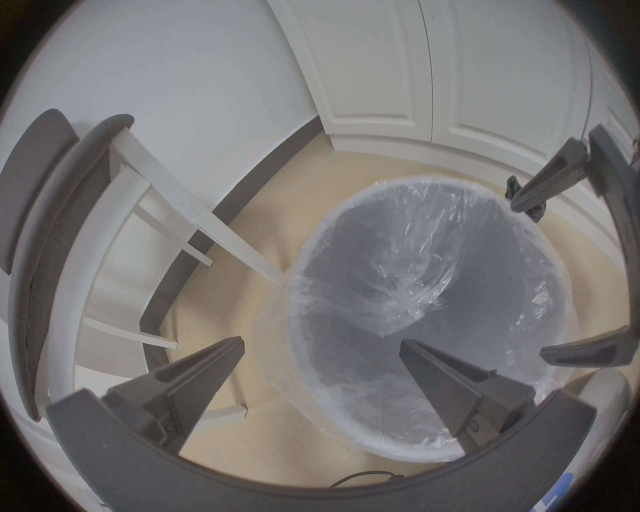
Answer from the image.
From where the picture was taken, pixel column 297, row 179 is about 65 cm away.
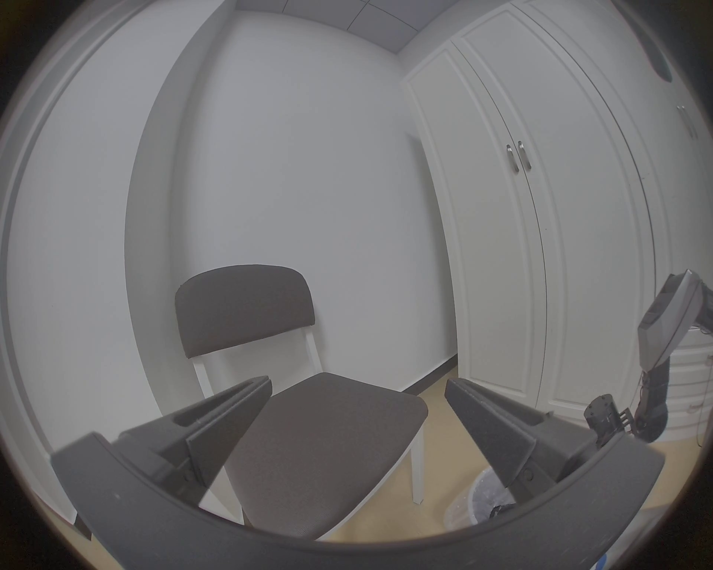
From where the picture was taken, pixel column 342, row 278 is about 78 cm away.
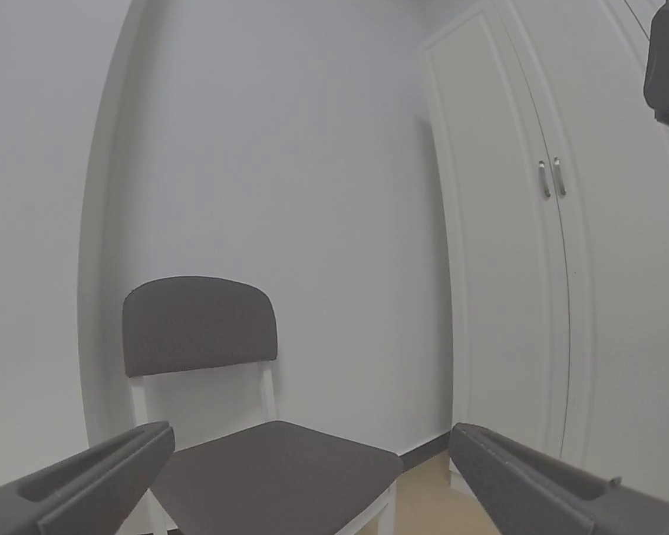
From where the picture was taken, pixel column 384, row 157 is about 123 cm away.
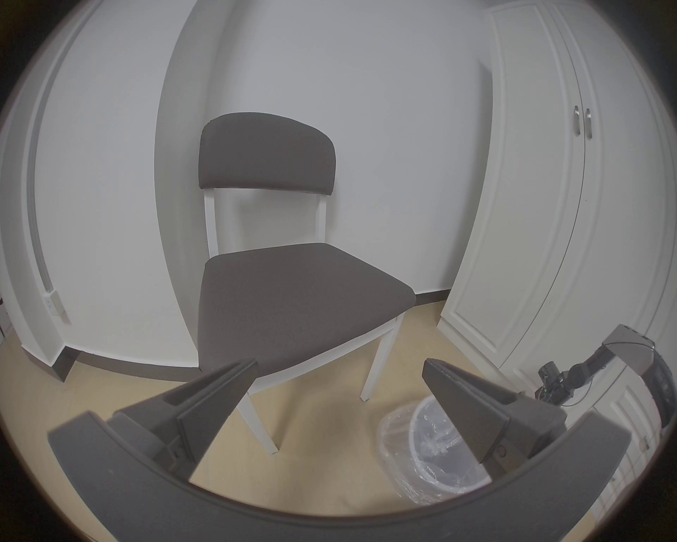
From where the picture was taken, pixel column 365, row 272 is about 41 cm away.
